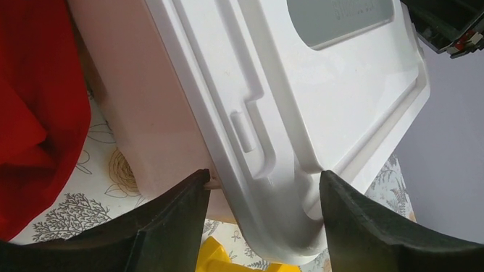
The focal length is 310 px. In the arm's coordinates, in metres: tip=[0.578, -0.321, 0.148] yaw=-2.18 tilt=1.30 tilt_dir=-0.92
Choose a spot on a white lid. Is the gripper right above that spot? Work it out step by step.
White lid: pixel (305, 110)
Going straight down, the gripper lands at: (265, 174)
Gap right in the picture ≈ 0.007 m
Gap up in the picture ≈ 0.030 m
Picture right, in the arm's axes = (cos(yaw), sin(yaw)) = (cos(-2.18), sin(-2.18)) = (-0.572, -0.820)
Picture up, in the arm's axes = (-sin(yaw), cos(yaw)) = (0.820, -0.572)
Move = gap right × picture right + gap up × picture up = 0.007 × (-0.572, -0.820) + 0.030 × (0.820, -0.572) = (0.021, -0.023) m
Goal = tip + move = (0.578, -0.321) + (0.021, -0.023) = (0.599, -0.344) m
Distance to move = √(0.021² + (-0.023)²) = 0.031 m
Lined up (within 0.02 m)? 0.031 ≥ 0.02, so no
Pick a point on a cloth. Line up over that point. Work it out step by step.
Cloth: pixel (25, 112)
Going straight down, the gripper lands at: (265, 174)
Gap right in the picture ≈ -0.082 m
Gap up in the picture ≈ 0.033 m
Picture right, in the arm's axes = (cos(yaw), sin(yaw)) = (cos(-2.18), sin(-2.18)) = (-0.572, -0.820)
Picture up, in the arm's axes = (-sin(yaw), cos(yaw)) = (0.820, -0.572)
Move = gap right × picture right + gap up × picture up = -0.082 × (-0.572, -0.820) + 0.033 × (0.820, -0.572) = (0.074, 0.048) m
Goal = tip + move = (0.578, -0.321) + (0.074, 0.048) = (0.652, -0.273) m
Distance to move = √(0.074² + 0.048²) = 0.088 m
Already lined up (within 0.02 m)? 0.088 ≥ 0.02, so no
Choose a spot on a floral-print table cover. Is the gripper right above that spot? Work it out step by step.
Floral-print table cover: pixel (100, 195)
Going straight down, the gripper lands at: (265, 174)
Gap right in the picture ≈ -0.024 m
Gap up in the picture ≈ -0.004 m
Picture right, in the arm's axes = (cos(yaw), sin(yaw)) = (cos(-2.18), sin(-2.18)) = (-0.572, -0.820)
Picture up, in the arm's axes = (-sin(yaw), cos(yaw)) = (0.820, -0.572)
Move = gap right × picture right + gap up × picture up = -0.024 × (-0.572, -0.820) + (-0.004) × (0.820, -0.572) = (0.010, 0.022) m
Goal = tip + move = (0.578, -0.321) + (0.010, 0.022) = (0.588, -0.299) m
Distance to move = √(0.010² + 0.022²) = 0.024 m
Lined up (within 0.02 m)? 0.024 ≥ 0.02, so no
